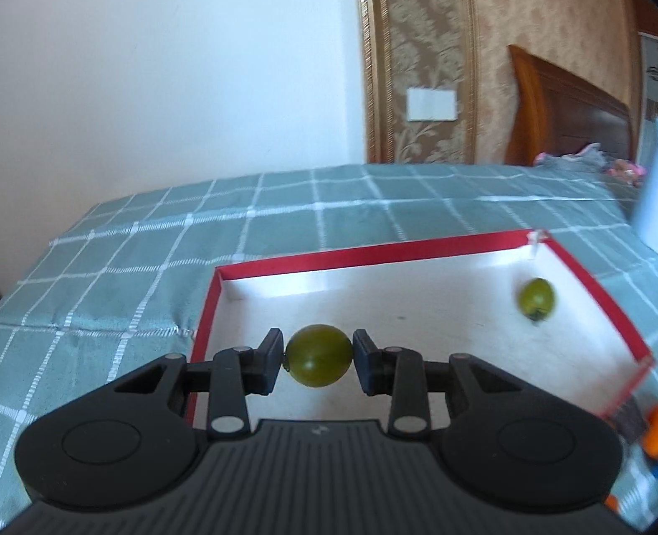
Let me know the depth of the point at (196, 8). I need it in cm. Number only.
47.5
From the camera's point of view, is the red box at (205, 313) or the point at (310, 383) farther away?
red box at (205, 313)
Along the viewing direction, how far away is the green tomato at (318, 361)? I need it in cm. Number only.
13.8
In three-dimensional space, how far apart are the green tomato at (318, 361) and the red box at (205, 313)? I need it in cm. Number only.
10.1
Am I right that the point at (395, 73) is closer to the camera than the point at (391, 459), or not? Yes or no?
no
Estimate the real-world distance between the point at (517, 126) and the point at (253, 249). I need it in cm. Number only.
105.3
